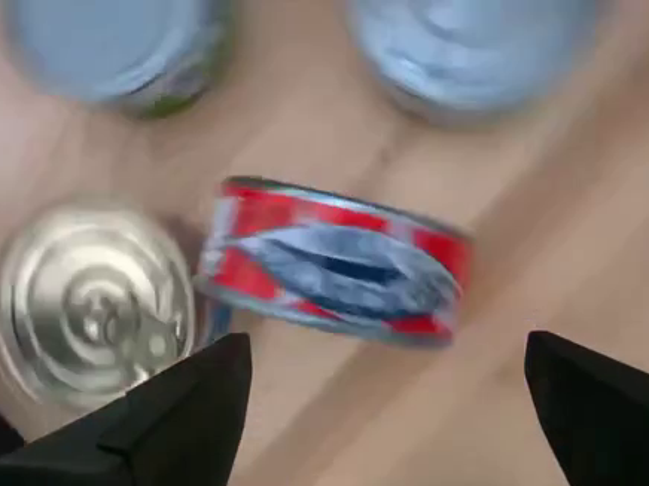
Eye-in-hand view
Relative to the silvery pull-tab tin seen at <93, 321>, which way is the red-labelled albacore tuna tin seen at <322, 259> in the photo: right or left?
Right.
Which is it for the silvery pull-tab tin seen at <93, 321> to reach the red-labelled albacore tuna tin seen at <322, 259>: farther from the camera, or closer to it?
Closer.
